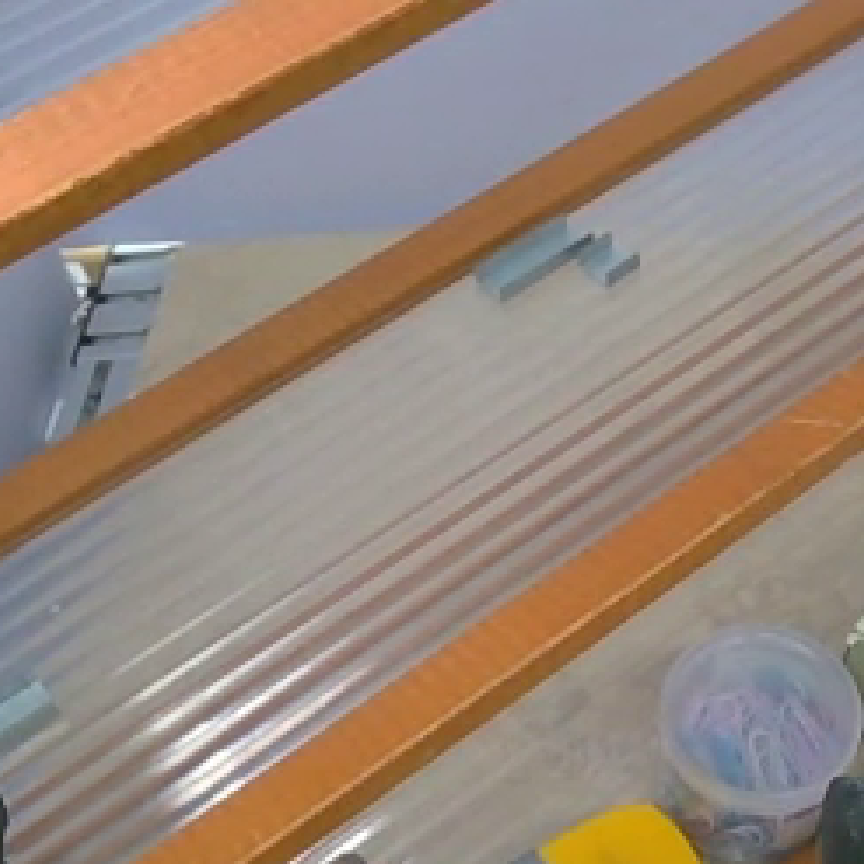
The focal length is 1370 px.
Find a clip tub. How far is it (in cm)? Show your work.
Position in the image: (760, 722)
Endpoints: (760, 627), (760, 858)
Apparent span = 858 - 627 = 231 px
Actual span: about 7.1 cm
Depth = focal length * actual span / apparent span = 1370 * 7.1 / 231 = 42.1 cm
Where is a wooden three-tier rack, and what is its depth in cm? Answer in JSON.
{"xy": [397, 393], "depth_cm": 36.9}
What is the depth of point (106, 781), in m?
0.31
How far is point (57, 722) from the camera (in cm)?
31.9
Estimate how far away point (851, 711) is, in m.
0.40
